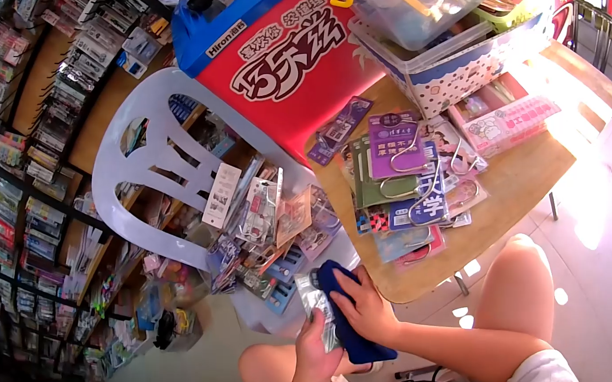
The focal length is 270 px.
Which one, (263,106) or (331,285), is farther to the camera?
(263,106)

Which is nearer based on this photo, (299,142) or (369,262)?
(369,262)

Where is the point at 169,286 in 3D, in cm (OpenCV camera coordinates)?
(-87.8, 60.1, 151.3)

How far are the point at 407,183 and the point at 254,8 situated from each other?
35.7cm

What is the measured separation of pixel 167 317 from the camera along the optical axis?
50.08 inches

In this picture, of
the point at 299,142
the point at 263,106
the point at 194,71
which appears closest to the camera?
the point at 194,71

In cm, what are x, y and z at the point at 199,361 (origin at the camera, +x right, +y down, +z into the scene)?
(-66.4, 102.8, 133.7)

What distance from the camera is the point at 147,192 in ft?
4.143

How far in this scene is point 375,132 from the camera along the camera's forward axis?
0.408 m

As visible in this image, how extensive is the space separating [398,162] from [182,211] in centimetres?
131.6

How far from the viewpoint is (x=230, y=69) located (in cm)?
43.0

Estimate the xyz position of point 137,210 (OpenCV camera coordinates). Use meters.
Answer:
(-0.964, 0.108, 1.349)

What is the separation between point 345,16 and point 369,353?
57.1 centimetres

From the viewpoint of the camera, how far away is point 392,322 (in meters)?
0.342

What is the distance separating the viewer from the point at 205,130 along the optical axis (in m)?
1.041

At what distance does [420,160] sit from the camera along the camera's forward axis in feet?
1.161

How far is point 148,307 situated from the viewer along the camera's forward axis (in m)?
1.487

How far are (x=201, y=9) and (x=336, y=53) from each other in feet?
1.072

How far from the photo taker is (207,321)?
132.7 cm

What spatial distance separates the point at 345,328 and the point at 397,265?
0.411ft

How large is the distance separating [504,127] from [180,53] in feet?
1.813

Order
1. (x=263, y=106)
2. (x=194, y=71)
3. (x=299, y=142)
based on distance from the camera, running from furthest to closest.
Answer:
(x=299, y=142)
(x=263, y=106)
(x=194, y=71)
